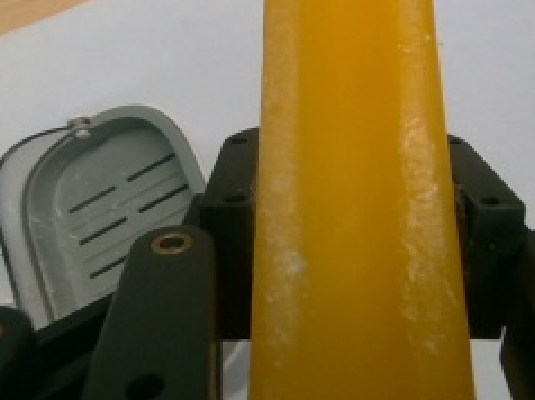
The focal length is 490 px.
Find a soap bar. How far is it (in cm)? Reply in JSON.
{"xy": [360, 367], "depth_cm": 6.9}
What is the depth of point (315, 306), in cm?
7.2
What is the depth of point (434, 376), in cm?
6.8
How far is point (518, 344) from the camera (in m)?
0.08
